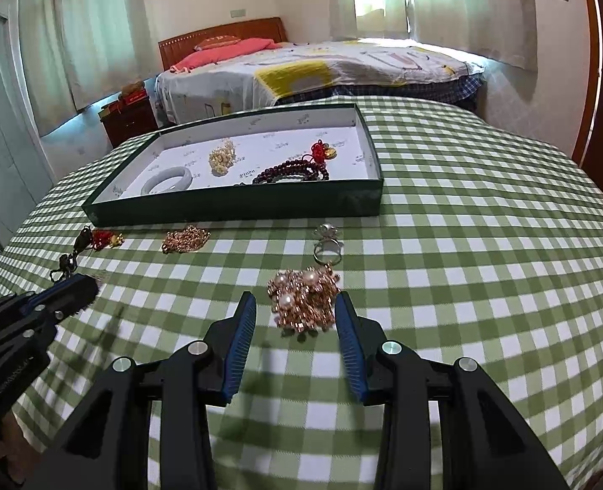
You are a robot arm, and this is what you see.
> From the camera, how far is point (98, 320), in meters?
Point (98, 320) lies at roughly 0.156 m from the camera.
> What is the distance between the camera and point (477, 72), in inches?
From the lens, point (477, 72) is about 38.4 in away.
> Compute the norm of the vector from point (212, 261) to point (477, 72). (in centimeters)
In the real scene, point (212, 261) and point (477, 72) are separated by 167.1 cm, point to point.
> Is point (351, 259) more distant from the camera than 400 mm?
Nope
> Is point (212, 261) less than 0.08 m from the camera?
Nope
